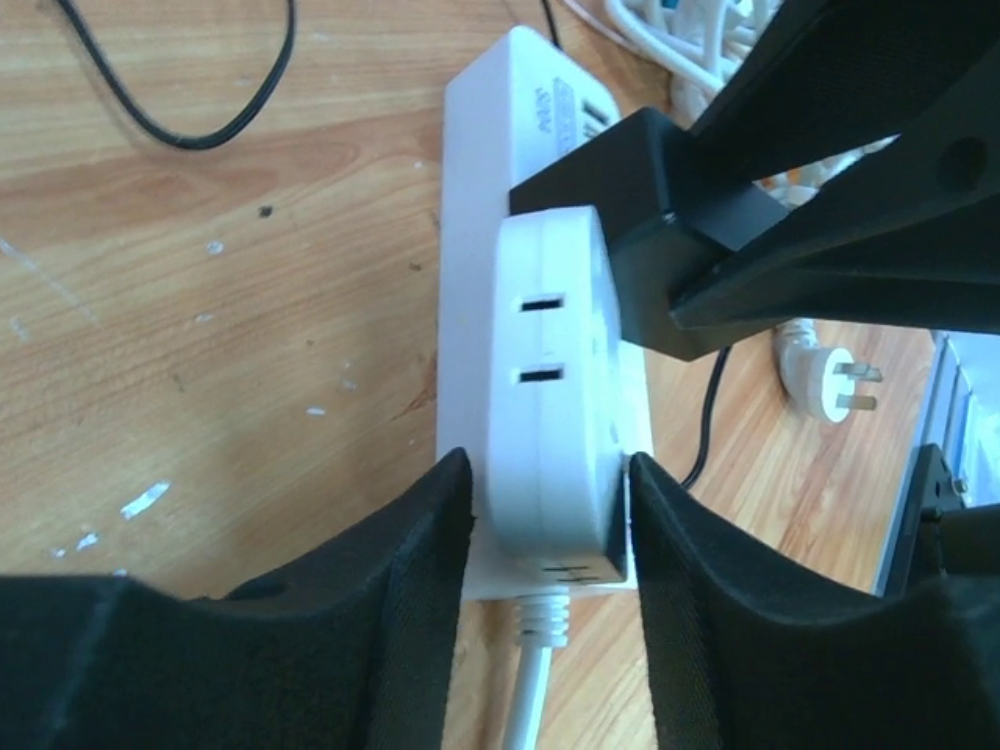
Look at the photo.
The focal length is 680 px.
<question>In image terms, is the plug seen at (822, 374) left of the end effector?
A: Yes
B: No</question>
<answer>B</answer>
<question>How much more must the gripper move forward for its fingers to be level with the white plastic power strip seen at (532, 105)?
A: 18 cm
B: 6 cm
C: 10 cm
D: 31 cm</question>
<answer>C</answer>
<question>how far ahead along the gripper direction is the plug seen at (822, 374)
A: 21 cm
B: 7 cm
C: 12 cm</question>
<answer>C</answer>
